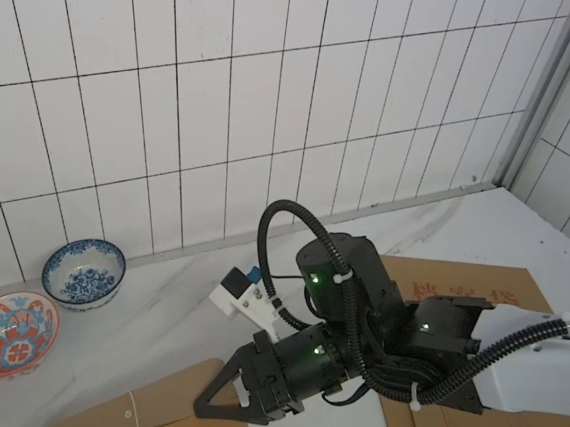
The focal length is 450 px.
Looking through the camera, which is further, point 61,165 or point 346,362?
point 61,165

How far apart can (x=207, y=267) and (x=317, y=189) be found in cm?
22.4

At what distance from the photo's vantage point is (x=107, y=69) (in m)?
0.52

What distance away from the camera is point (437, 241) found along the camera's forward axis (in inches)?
35.28

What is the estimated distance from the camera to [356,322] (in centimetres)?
40.7

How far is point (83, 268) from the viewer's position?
0.64 metres

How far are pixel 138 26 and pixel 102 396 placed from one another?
0.46m

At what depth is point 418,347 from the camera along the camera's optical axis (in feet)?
1.34

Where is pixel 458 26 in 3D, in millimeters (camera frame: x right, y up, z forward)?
(247, 263, 737)

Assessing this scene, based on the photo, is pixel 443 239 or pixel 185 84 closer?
pixel 185 84

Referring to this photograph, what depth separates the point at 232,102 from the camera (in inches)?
24.38

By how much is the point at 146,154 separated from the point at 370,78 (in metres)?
0.36

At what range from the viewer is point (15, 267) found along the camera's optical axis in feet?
1.96

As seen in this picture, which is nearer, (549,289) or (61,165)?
(61,165)

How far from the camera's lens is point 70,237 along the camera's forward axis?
2.019ft

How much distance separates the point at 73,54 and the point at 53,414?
440 millimetres

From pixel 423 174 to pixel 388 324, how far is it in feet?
1.74

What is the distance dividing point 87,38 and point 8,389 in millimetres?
459

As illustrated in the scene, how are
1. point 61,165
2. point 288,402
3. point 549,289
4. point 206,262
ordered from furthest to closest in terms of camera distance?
point 549,289 → point 206,262 → point 61,165 → point 288,402

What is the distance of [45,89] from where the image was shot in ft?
1.63

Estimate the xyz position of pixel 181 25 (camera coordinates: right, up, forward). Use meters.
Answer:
(-0.127, 0.217, 0.529)

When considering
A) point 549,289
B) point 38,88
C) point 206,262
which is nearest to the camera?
point 38,88

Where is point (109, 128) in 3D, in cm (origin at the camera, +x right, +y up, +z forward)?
(-23.3, 10.7, 55.5)
